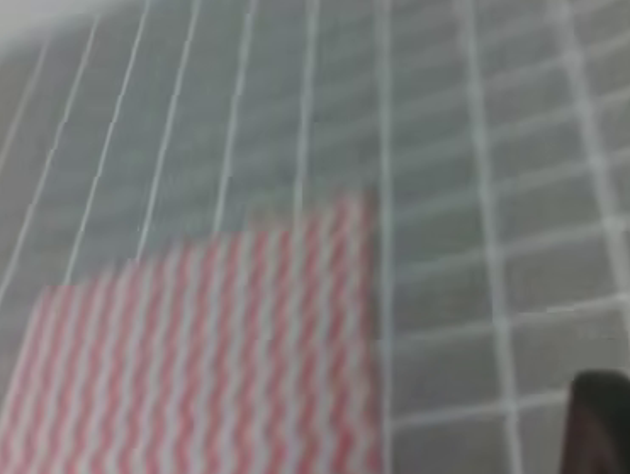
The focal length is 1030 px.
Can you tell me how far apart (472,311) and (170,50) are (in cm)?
31.2

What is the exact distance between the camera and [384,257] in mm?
439

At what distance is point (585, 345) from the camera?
372mm

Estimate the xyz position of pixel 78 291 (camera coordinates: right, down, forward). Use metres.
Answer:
(-0.117, 0.027, 0.506)

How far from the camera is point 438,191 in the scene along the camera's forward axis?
0.45 m

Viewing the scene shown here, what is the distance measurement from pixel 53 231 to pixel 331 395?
0.22m

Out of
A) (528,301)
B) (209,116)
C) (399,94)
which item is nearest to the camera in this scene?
(528,301)

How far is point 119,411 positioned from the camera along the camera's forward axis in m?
0.44

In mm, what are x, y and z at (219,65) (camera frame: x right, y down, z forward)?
(-55, -100, 597)

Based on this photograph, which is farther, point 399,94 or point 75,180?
point 75,180

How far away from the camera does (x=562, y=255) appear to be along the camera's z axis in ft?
1.32

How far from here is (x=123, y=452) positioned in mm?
423

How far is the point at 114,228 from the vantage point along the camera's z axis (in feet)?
1.74

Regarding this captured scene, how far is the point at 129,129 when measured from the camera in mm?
590

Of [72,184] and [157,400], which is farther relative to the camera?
[72,184]

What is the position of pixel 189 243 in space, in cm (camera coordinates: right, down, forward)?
(-6.1, 0.3, 49.7)

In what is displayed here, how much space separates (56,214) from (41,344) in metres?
0.10

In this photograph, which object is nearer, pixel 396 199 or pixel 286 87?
pixel 396 199

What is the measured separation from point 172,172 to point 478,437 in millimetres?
245

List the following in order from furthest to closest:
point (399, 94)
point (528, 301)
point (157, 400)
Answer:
point (399, 94) > point (157, 400) > point (528, 301)

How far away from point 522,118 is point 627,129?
0.156 feet

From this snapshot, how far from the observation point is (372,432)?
38.2 centimetres

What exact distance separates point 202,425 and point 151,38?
0.32m
